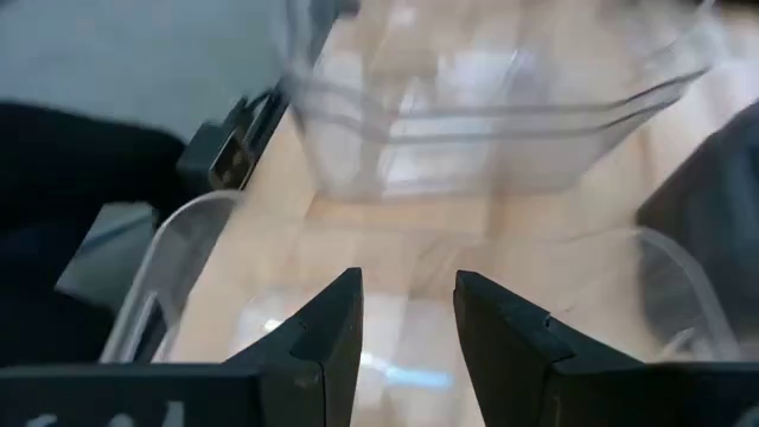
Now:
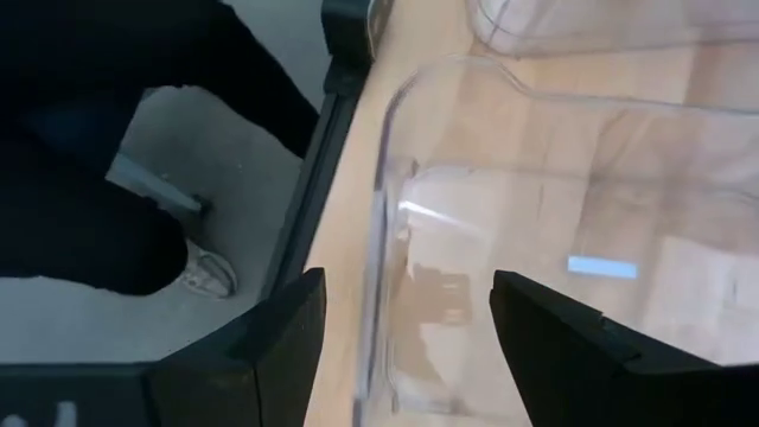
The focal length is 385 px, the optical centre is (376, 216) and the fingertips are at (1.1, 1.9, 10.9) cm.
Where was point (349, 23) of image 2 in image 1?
[193, 174]
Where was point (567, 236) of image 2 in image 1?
[389, 347]
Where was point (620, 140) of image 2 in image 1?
[436, 263]
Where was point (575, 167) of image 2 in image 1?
[397, 286]
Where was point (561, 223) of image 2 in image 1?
[385, 335]
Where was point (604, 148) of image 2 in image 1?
[421, 270]
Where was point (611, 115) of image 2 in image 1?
[427, 244]
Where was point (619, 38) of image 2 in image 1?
[430, 187]
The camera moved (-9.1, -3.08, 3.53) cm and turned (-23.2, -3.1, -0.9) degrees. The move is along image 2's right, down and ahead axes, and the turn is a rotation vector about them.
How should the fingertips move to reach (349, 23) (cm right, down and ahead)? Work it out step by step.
Match in image 1: (193, 174)
Lens distortion: small
With the camera's turn undone = (193, 174) rotated by (23.2, 3.1, 0.9) degrees = (197, -1)
Shift in x = 197 - 349 = -152 px
Pixels from centre = 197 - 376 = -179 px
Depth = (focal length · move right - pixels from centre · move ahead) / shift = (385 · (-9.1) - (-179) · 3.53) / (-152) = (-3503.5 - (-631.87)) / (-152) = -2871.63 / (-152) = 18.9 cm
Right of the camera = (x - centre x) · depth / focal length = (349 - 376) · 18.9 / 385 = -1.3 cm
Down from the camera = (y - centre y) · depth / focal length = (23 - 216) · 18.9 / 385 = -9.5 cm
Offset = (right, down, depth) - fingertips = (-1.3, -9.5, 18.9) - (1.1, 1.9, 10.9) = (-2.4, -11.4, 8.0) cm
Between the fingers? no
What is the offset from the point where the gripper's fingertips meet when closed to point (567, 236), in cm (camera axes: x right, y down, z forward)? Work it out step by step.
Match in image 1: (389, 347)
Lens distortion: small
With the camera's turn undone = (389, 347) rotated by (23.2, 3.1, 0.9) degrees = (408, 187)
Shift in x = 408 - 567 = -159 px
Pixels from centre = 408 - 376 = 32 px
Depth = (focal length · move right - pixels from centre · move ahead) / shift = (385 · (-9.1) - 32 · 3.53) / (-159) = (-3503.5 - 112.96) / (-159) = -3616.46 / (-159) = 22.7 cm
Right of the camera = (x - centre x) · depth / focal length = (567 - 376) · 22.7 / 385 = 11.3 cm
Down from the camera = (y - centre y) · depth / focal length = (236 - 216) · 22.7 / 385 = 1.2 cm
Offset = (right, down, depth) - fingertips = (11.3, 1.2, 22.7) - (1.1, 1.9, 10.9) = (10.2, -0.7, 11.8) cm
Between the fingers? no
